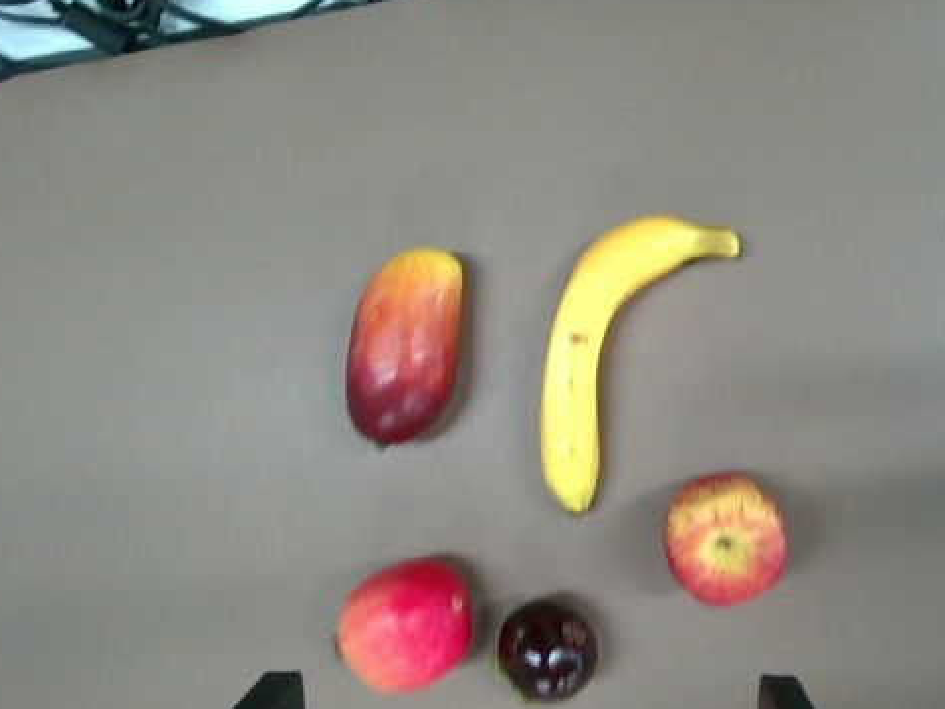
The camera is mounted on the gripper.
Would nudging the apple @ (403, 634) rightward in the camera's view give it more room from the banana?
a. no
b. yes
a

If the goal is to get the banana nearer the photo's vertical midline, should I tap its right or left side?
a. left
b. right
b

